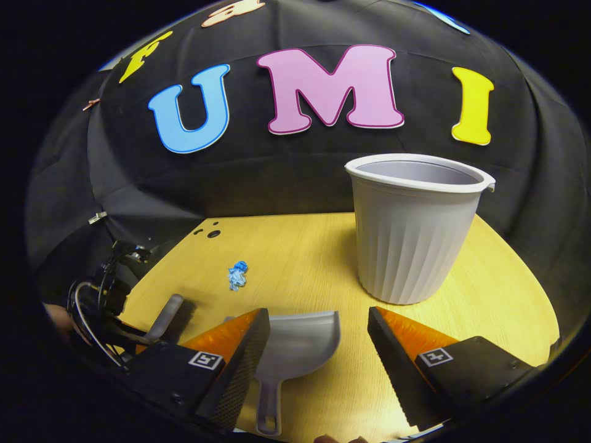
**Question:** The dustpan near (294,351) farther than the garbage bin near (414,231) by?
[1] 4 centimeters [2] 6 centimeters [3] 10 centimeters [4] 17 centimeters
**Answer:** 1

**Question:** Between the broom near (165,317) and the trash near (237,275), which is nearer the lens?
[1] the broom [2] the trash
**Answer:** 1

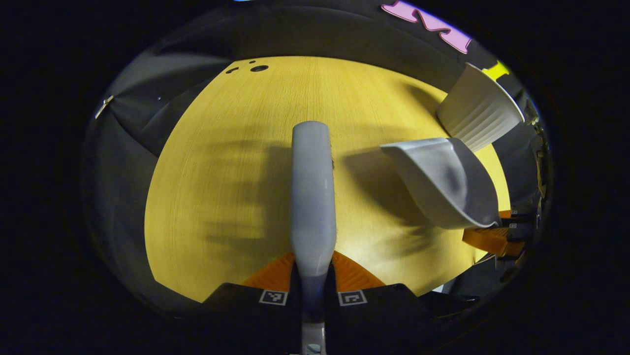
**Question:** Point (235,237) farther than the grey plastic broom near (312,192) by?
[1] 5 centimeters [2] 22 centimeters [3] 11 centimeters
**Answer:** 1

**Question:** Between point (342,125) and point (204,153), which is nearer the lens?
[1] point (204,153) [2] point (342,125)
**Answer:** 1

